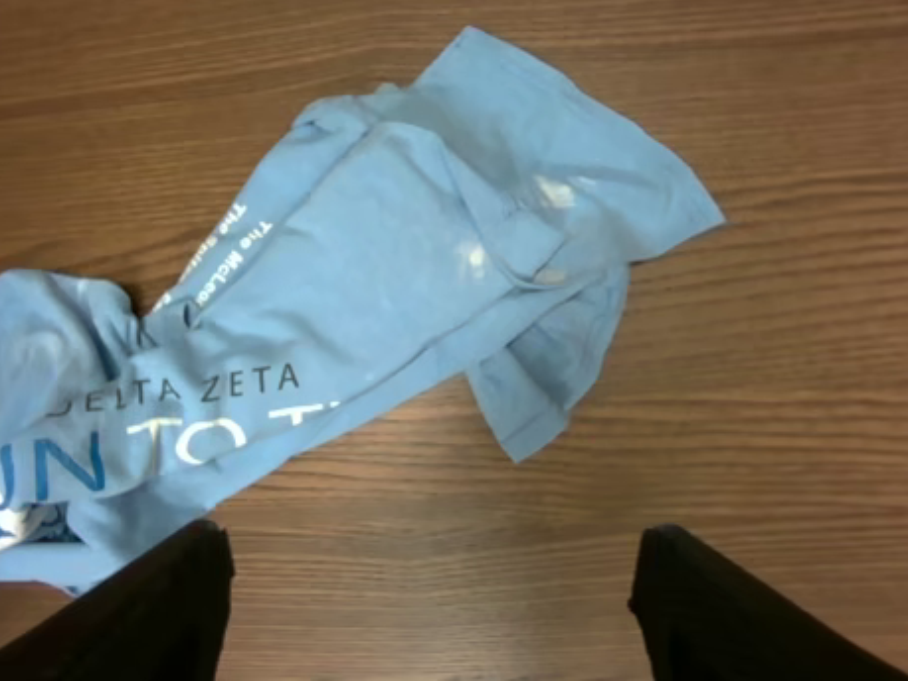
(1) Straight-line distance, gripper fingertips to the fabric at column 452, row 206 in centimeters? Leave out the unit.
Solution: 27.2
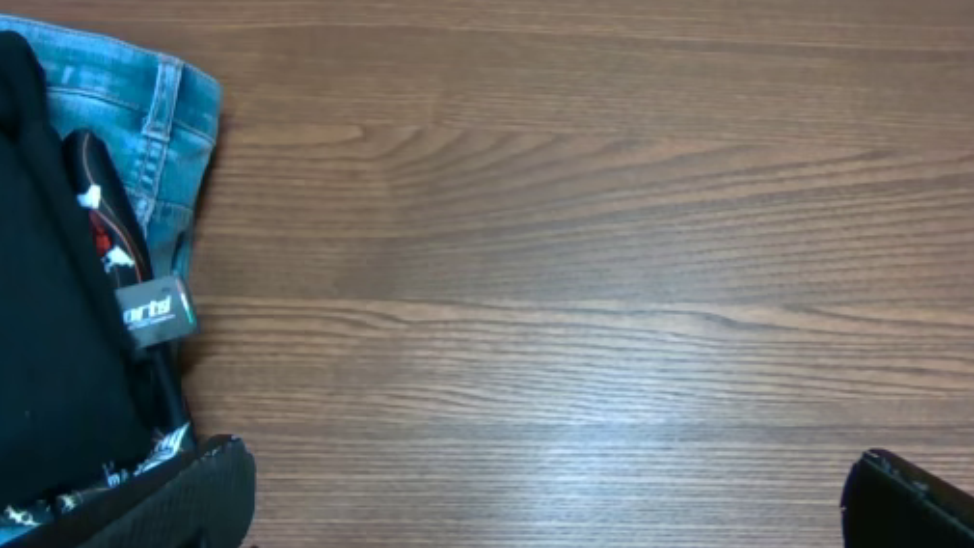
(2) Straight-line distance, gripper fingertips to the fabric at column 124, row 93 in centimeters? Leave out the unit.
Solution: 34.8
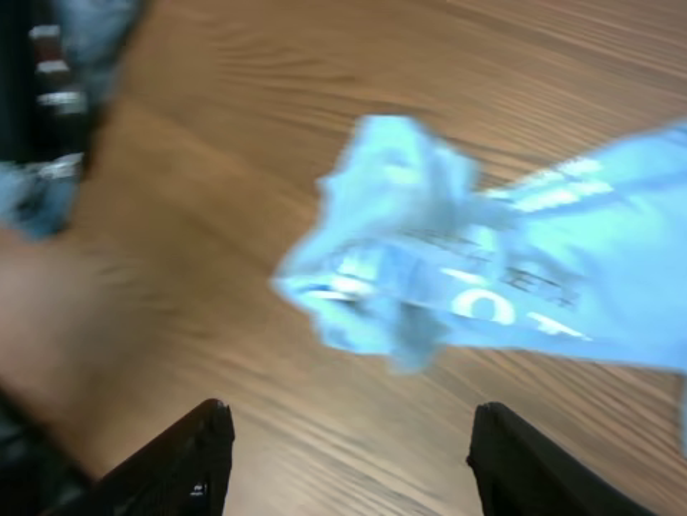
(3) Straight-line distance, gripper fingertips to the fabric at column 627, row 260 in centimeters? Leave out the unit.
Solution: 31.0
